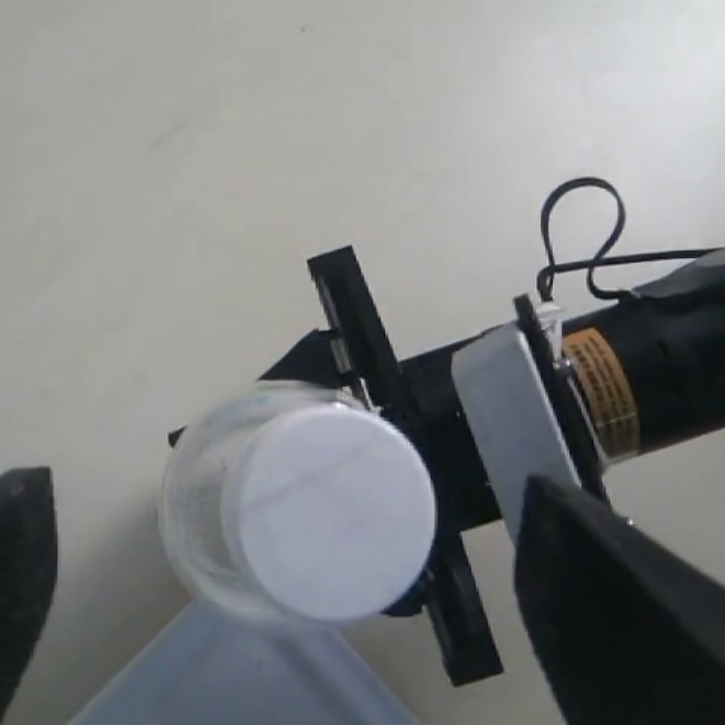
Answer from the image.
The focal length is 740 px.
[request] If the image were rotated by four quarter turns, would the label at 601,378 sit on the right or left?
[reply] Right.
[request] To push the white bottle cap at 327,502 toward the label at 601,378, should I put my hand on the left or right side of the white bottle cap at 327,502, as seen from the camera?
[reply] Left.
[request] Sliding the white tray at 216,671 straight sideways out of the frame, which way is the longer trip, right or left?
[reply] Right.
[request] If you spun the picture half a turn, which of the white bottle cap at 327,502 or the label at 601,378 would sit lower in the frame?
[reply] The label.
